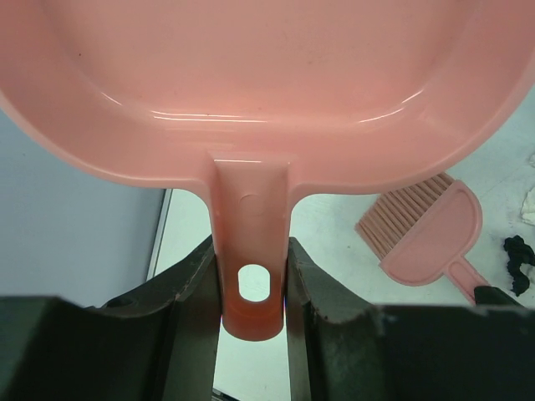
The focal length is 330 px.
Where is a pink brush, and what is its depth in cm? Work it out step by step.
Location: (420, 227)
Endpoints: (380, 265), (480, 230)
Apparent size = √((480 - 380)² + (265 - 230)²) = 106 px
Physical size ≈ 10.0 cm
Depth = focal length · physical size / apparent size = 330 · 10.0 / 106 = 31.1 cm
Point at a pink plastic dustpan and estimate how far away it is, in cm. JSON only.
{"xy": [255, 106], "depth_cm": 11.0}
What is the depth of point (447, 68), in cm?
9.4
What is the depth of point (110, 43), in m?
0.097
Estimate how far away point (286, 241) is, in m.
0.115
